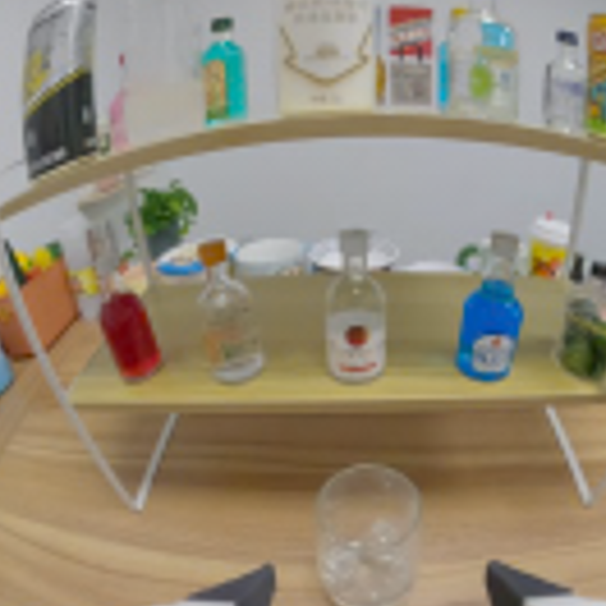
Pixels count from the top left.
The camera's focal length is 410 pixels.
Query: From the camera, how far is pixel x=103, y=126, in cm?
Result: 119.0 cm
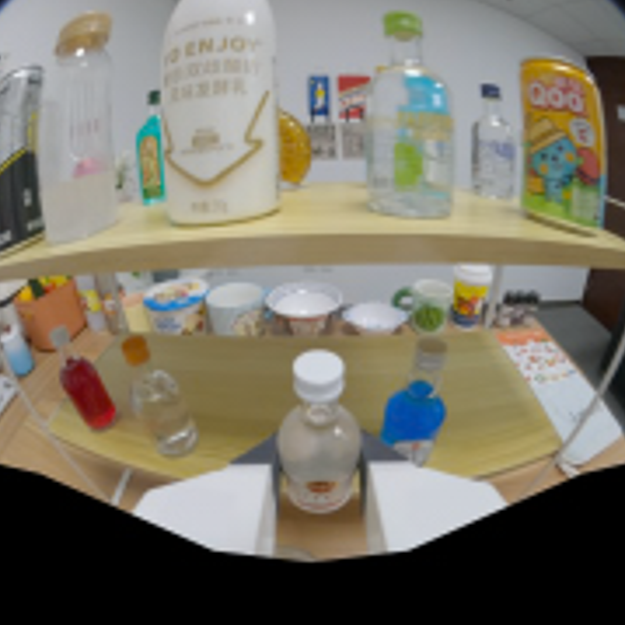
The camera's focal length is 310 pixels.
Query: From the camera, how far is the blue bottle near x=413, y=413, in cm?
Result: 16.6 cm
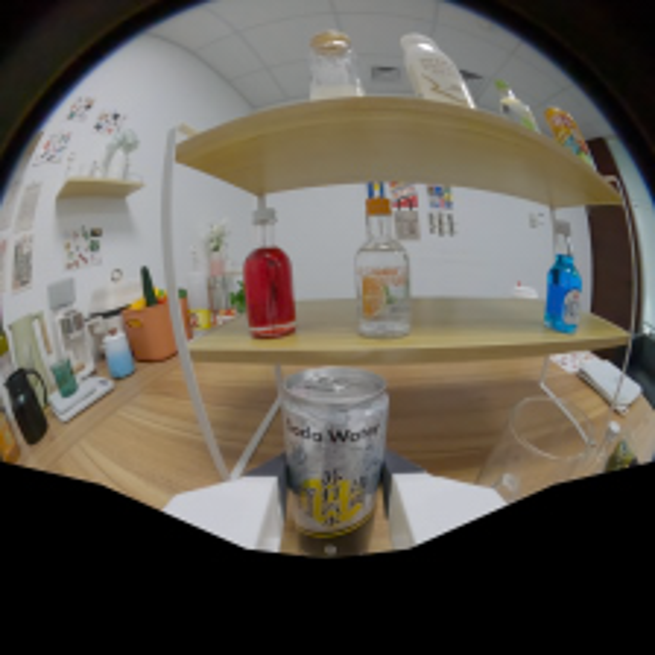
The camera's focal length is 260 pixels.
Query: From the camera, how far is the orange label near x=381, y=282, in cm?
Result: 16.1 cm
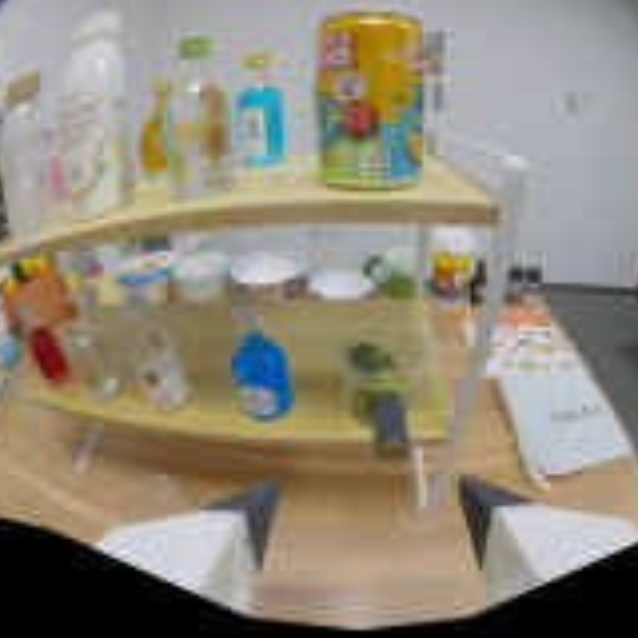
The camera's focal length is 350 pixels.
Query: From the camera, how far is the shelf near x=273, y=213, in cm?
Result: 15.4 cm
